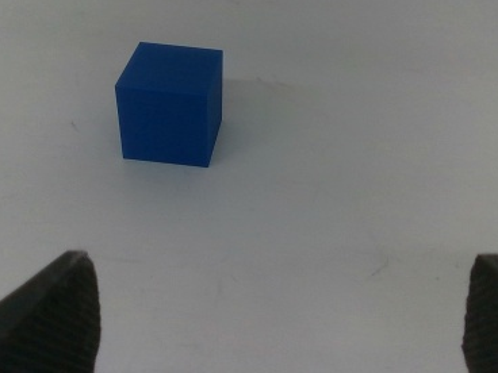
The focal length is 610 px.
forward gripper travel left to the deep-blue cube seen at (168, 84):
23.0 cm.
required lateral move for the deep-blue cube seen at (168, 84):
Left.
